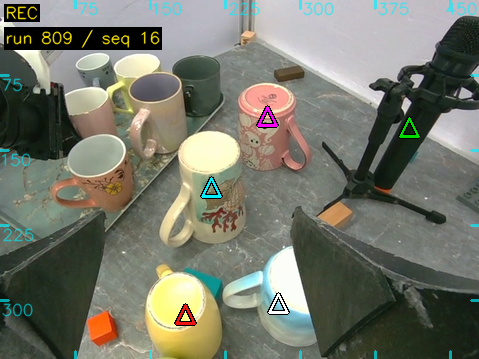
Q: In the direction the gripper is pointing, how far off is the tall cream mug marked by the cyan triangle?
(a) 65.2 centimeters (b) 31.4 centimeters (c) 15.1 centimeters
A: c
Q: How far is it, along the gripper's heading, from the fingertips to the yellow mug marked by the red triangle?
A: 1.1 centimeters.
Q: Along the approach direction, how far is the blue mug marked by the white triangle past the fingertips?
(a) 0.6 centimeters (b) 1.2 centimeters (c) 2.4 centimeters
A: c
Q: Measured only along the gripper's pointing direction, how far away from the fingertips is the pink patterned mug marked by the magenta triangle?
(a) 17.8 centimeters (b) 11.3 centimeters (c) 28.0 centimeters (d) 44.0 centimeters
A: c
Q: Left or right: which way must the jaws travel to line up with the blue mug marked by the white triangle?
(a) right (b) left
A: a
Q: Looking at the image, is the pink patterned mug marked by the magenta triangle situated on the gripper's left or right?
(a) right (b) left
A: a
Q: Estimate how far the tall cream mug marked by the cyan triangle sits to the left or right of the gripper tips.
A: Right by 1.3 centimeters.
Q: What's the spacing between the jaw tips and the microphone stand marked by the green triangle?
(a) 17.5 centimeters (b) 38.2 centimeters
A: b
